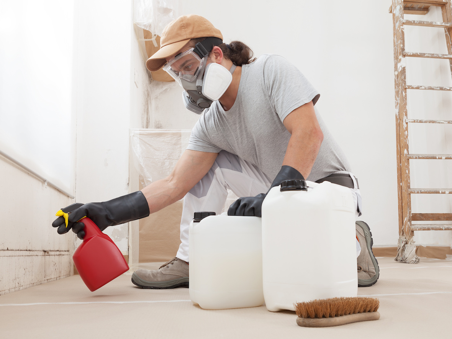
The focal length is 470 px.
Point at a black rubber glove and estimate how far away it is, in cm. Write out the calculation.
Location: (104, 213)
Edge pixels: (52, 225), (148, 202)
Size in pixels = sqrt((148 - 52)^2 + (225 - 202)^2) = 99 px
Real size ≈ 33.0 cm
Distance from the camera = focal length * real size / size in pixels = 470 * 33.0 / 99 = 156.7 cm
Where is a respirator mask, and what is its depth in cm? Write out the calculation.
Location: (200, 76)
Edge pixels: (196, 44), (205, 109)
Size in pixels = sqrt((205 - 196)^2 + (109 - 44)^2) = 66 px
Real size ≈ 23.3 cm
Distance from the camera = focal length * real size / size in pixels = 470 * 23.3 / 66 = 165.9 cm
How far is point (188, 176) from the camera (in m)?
1.850
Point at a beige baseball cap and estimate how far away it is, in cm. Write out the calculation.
Location: (180, 37)
Edge pixels: (146, 61), (207, 19)
Size in pixels = sqrt((207 - 146)^2 + (61 - 19)^2) = 74 px
Real size ≈ 26.4 cm
Distance from the camera = focal length * real size / size in pixels = 470 * 26.4 / 74 = 167.7 cm
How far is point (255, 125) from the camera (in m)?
1.692
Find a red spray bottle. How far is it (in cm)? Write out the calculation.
Location: (95, 253)
Edge pixels: (71, 205), (109, 281)
Size in pixels = sqrt((109 - 71)^2 + (281 - 205)^2) = 85 px
Real size ≈ 25.9 cm
Distance from the camera = focal length * real size / size in pixels = 470 * 25.9 / 85 = 143.2 cm
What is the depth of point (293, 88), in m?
1.515
